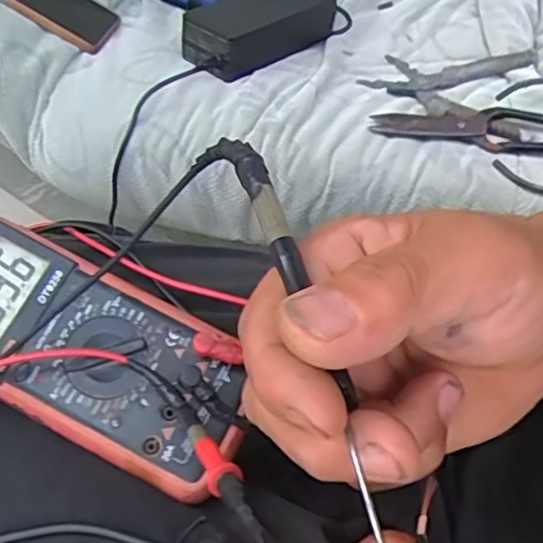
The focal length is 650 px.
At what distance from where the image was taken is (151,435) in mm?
328

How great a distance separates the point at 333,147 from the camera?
24.17 inches

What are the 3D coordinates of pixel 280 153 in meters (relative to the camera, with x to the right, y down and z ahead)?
(0.008, -0.109, 0.598)

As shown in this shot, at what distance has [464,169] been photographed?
1.978 feet

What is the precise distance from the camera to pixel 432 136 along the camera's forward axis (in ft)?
2.018

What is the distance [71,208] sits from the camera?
74.9cm

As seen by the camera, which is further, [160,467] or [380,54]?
[380,54]

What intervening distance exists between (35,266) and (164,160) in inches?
10.84

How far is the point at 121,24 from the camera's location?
0.701 meters

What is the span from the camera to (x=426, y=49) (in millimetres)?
732

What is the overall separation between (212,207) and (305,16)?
0.251 metres

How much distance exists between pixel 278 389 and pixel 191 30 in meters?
0.560

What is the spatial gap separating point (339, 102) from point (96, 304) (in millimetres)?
398

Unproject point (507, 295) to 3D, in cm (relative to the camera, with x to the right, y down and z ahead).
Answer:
(6.9, 0.7, 19.7)

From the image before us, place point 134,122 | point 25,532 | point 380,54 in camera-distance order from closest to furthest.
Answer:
point 25,532
point 134,122
point 380,54

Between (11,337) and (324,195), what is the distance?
34.7 centimetres

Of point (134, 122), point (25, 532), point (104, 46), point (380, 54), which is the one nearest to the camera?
point (25, 532)

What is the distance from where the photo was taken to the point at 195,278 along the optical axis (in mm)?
389

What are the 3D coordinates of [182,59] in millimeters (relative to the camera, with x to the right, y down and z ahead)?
(-94, -223, 674)

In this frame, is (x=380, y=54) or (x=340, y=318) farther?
(x=380, y=54)

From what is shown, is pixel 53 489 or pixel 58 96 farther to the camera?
pixel 58 96

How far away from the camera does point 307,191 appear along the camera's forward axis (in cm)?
60.3

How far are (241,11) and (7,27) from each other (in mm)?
238
